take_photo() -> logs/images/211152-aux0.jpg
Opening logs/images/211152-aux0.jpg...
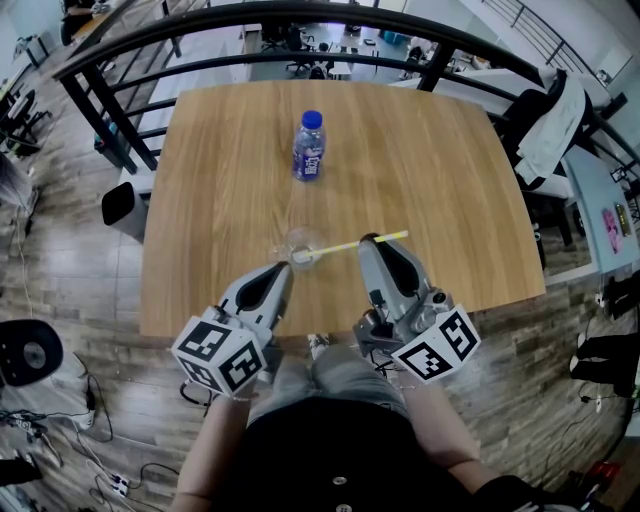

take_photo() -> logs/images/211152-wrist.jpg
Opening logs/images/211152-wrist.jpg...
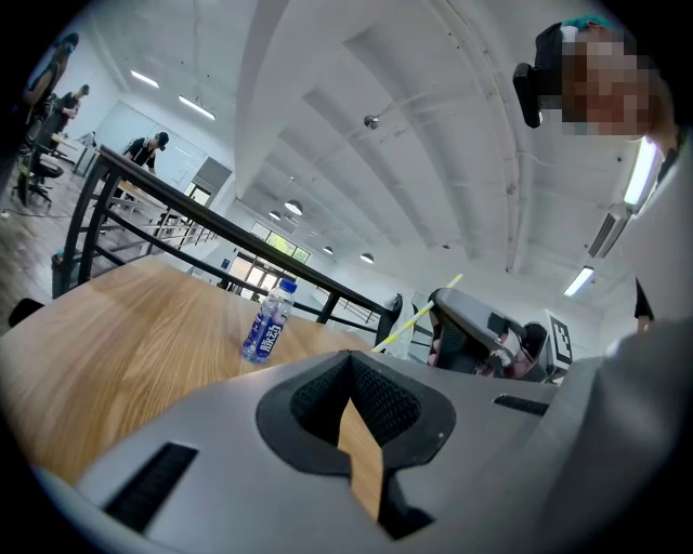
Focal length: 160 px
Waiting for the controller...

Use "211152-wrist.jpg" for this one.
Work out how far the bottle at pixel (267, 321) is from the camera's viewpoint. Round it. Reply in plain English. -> The depth is 1 foot.
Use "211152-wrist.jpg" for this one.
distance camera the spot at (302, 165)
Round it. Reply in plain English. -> It's about 14 feet away.
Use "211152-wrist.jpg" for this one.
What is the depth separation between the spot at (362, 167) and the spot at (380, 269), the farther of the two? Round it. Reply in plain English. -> 12 feet.
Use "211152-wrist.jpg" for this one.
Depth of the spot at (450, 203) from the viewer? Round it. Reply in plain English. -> Roughly 10 feet.
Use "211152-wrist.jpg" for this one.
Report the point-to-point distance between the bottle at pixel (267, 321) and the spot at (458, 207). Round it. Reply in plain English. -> Just about 14 feet.
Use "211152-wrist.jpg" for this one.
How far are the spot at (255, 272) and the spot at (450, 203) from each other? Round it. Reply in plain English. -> Around 26 feet.
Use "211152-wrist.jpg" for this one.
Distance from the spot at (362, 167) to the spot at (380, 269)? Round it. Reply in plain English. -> Looks like 15 feet.
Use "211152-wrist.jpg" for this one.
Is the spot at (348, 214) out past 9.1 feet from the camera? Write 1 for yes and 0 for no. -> 1
